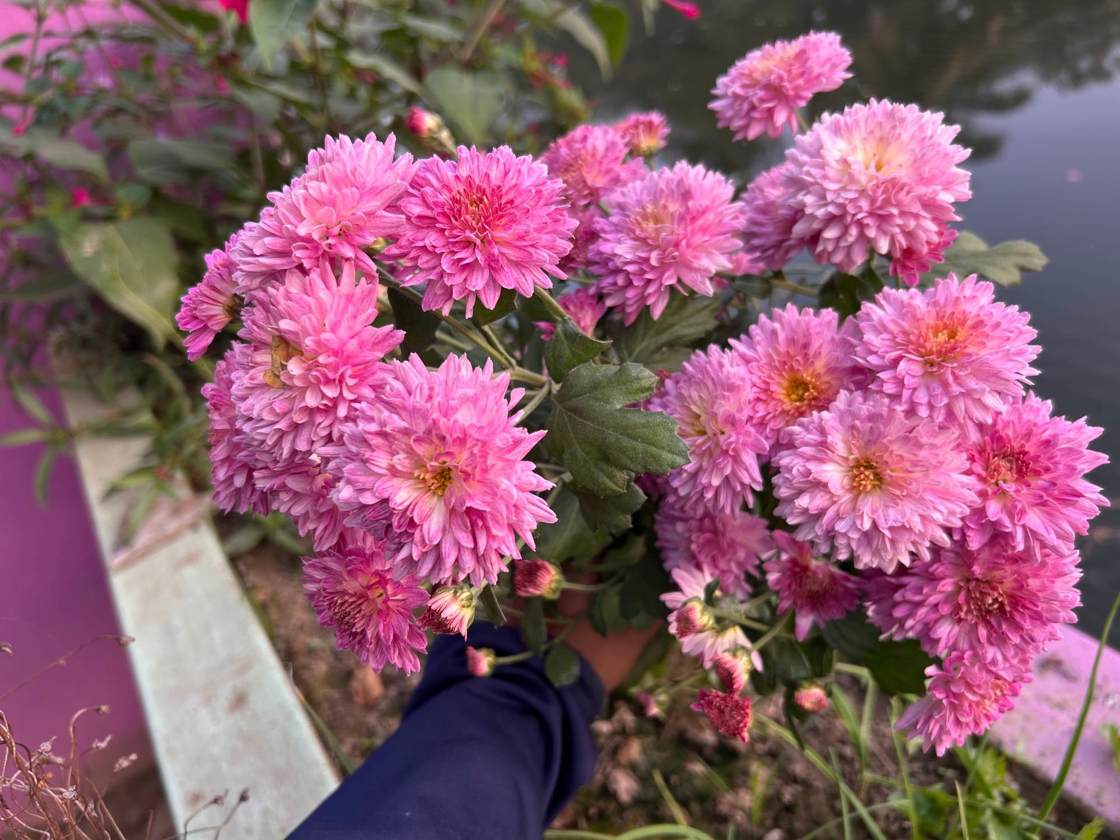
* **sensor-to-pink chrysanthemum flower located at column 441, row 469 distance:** 8.7 inches
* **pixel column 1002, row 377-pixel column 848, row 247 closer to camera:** Pixel column 1002, row 377
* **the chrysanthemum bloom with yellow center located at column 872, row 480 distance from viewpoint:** 10.1 inches
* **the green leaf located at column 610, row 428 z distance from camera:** 10.3 inches
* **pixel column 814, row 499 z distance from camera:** 10.0 inches
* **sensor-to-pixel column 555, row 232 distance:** 9.7 inches
